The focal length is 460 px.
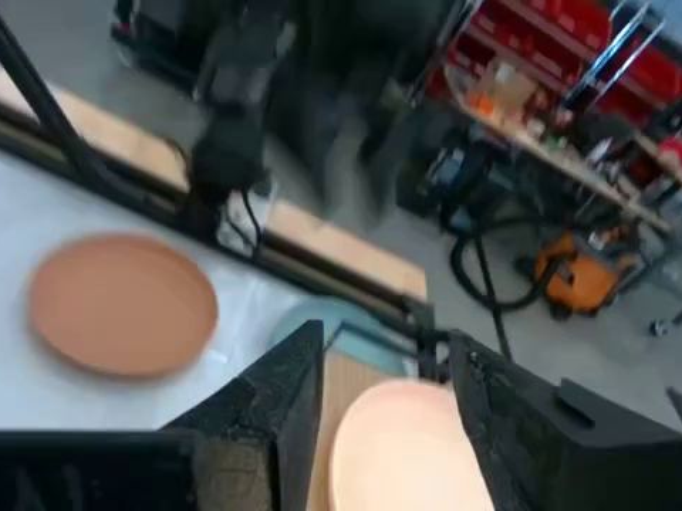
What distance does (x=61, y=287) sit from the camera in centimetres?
45.5

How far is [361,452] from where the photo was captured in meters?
0.327

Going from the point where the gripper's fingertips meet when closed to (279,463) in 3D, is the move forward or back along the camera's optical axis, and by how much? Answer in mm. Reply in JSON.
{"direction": "back", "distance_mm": 45}

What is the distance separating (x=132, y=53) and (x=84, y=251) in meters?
2.460

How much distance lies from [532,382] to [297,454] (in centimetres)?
4.0

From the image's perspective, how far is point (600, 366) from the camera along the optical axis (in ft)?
8.649

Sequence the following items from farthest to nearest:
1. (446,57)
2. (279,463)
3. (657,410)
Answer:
(446,57), (657,410), (279,463)

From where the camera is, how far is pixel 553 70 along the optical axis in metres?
3.809

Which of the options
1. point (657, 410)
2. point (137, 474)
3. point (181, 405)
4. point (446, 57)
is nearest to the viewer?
point (137, 474)

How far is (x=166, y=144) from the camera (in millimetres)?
712

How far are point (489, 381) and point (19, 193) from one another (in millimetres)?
592

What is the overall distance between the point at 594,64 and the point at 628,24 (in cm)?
37.7

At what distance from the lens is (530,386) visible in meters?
0.072

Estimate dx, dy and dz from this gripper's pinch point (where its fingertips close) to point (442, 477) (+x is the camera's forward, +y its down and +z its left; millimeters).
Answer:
(235, 148, -67)

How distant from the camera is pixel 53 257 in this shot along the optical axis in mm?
464

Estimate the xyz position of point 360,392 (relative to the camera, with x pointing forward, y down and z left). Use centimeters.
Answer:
(36.6, 10.9, -1.5)

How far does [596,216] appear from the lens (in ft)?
10.197

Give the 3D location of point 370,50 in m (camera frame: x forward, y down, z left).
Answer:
(0.286, -0.127, -0.018)

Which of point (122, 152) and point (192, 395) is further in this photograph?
point (122, 152)

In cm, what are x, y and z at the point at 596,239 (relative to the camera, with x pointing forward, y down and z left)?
(277.9, -9.8, -153.6)

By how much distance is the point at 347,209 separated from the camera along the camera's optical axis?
252.4 cm

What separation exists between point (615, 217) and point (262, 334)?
312.0 centimetres

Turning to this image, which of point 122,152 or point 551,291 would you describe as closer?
point 122,152

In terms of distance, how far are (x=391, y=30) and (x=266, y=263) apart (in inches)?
15.89

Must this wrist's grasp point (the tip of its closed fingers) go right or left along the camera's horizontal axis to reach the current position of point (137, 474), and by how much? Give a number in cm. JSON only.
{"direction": "left", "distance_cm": 2.6}

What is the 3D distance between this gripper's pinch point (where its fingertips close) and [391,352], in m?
0.532

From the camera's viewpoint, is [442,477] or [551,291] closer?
[442,477]
